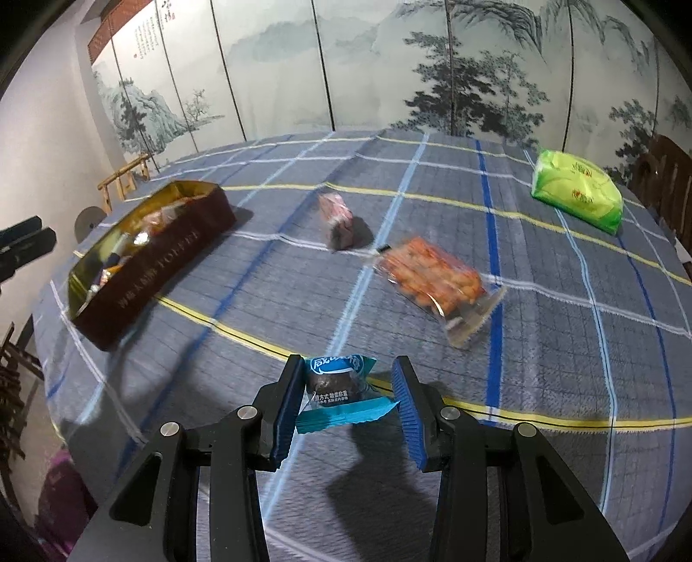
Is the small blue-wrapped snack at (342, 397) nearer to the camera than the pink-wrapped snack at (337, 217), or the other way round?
Should be the small blue-wrapped snack.
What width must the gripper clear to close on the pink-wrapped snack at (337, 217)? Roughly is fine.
Close to 23 mm.
